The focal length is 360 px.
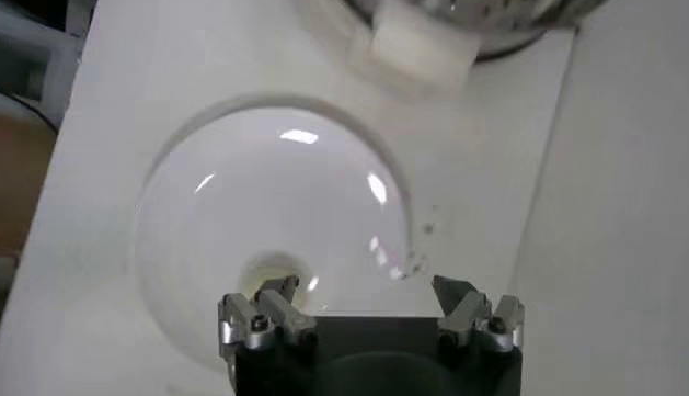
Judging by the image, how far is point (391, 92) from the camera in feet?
1.480

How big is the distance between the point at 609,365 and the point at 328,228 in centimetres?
33.8

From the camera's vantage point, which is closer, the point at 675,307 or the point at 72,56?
the point at 675,307

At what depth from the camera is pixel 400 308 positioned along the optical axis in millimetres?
465

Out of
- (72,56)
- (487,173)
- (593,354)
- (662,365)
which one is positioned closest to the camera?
(662,365)

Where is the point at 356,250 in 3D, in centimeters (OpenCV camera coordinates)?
(1.5, 6.6, 45.0)

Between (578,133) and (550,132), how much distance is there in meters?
0.036

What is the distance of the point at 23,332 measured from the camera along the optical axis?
0.379 meters

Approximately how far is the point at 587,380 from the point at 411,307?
0.206 metres

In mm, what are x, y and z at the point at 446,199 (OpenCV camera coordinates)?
(136, 2, 475)

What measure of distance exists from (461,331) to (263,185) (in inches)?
12.53

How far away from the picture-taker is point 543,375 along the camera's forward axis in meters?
0.446

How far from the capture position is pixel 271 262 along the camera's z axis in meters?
0.427

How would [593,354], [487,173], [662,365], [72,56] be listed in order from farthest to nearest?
[72,56] > [487,173] > [593,354] > [662,365]

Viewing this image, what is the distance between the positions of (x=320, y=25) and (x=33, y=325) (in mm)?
455

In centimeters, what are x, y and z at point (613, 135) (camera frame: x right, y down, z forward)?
(32.9, -7.6, 42.9)

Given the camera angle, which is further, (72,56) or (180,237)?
(72,56)

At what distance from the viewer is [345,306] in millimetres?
450

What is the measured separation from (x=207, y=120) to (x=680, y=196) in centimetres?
49.7

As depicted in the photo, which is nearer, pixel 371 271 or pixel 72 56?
pixel 371 271

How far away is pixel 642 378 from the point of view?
0.340 meters

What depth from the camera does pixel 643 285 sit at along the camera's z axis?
1.176ft

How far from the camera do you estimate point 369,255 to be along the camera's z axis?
454 mm
